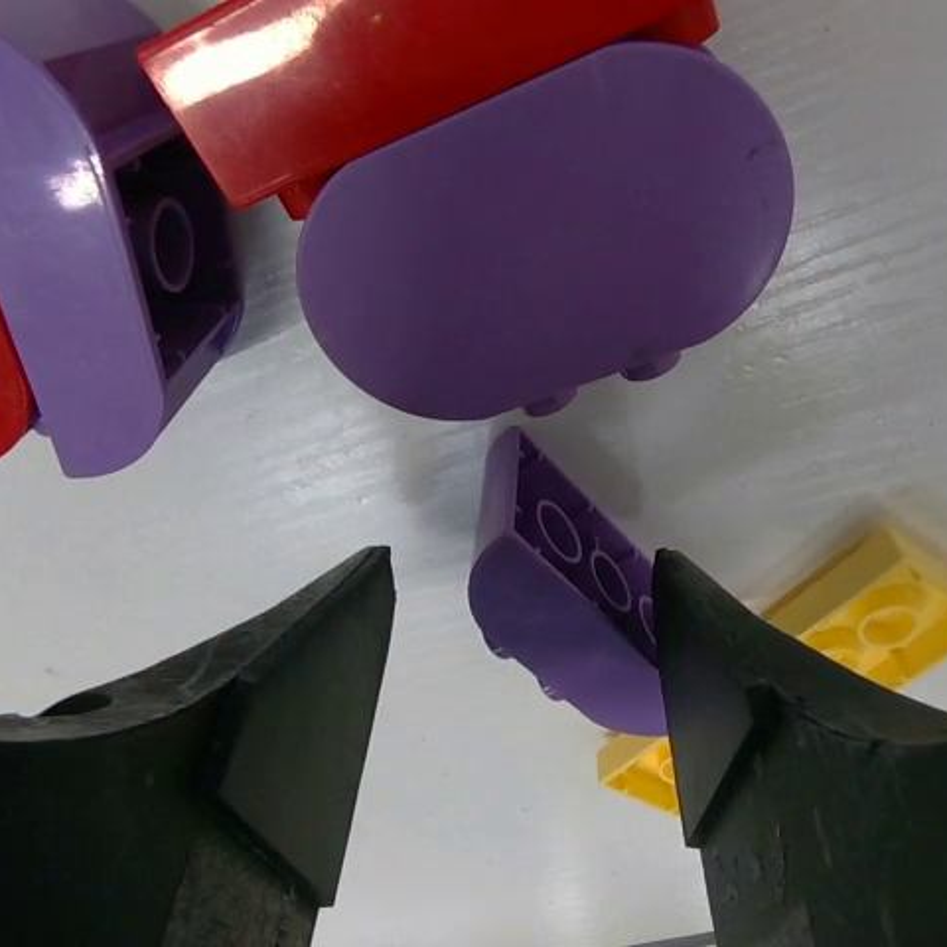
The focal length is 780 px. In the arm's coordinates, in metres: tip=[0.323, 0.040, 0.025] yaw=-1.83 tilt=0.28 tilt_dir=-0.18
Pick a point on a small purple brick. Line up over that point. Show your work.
Small purple brick: pixel (563, 573)
Where the gripper would land: (519, 567)
Offset right in the picture ≈ 0.008 m
Offset up in the picture ≈ 0.006 m
Picture right, in the arm's axes = (cos(yaw), sin(yaw)) = (cos(-1.83), sin(-1.83)) = (-0.256, -0.967)
Picture up, in the arm's axes = (-sin(yaw), cos(yaw)) = (0.967, -0.256)
Move = offset right · picture right + offset up · picture up = 0.008 · (-0.256, -0.967) + 0.006 · (0.967, -0.256) = (0.004, -0.009) m
Target = tip + move = (0.323, 0.040) + (0.004, -0.009) = (0.327, 0.031) m
Length of the move = √(0.004² + (-0.009)²) = 0.010 m
Lined up to begin with (within 0.02 m)? 0.010 < 0.02, so yes
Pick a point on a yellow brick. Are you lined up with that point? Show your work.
Yellow brick: pixel (888, 602)
Where the gripper would land: (519, 567)
Offset right in the picture ≈ 0.075 m
Offset up in the picture ≈ -0.013 m
Picture right, in the arm's axes = (cos(yaw), sin(yaw)) = (cos(-1.83), sin(-1.83)) = (-0.256, -0.967)
Picture up, in the arm's axes = (-sin(yaw), cos(yaw)) = (0.967, -0.256)
Move = offset right · picture right + offset up · picture up = 0.075 · (-0.256, -0.967) + (-0.013) · (0.967, -0.256) = (-0.032, -0.069) m
Target = tip + move = (0.323, 0.040) + (-0.032, -0.069) = (0.291, -0.029) m
Length of the move = √((-0.032)² + (-0.069)²) = 0.076 m
Lined up (within 0.02 m)? 0.076 ≥ 0.02, so no
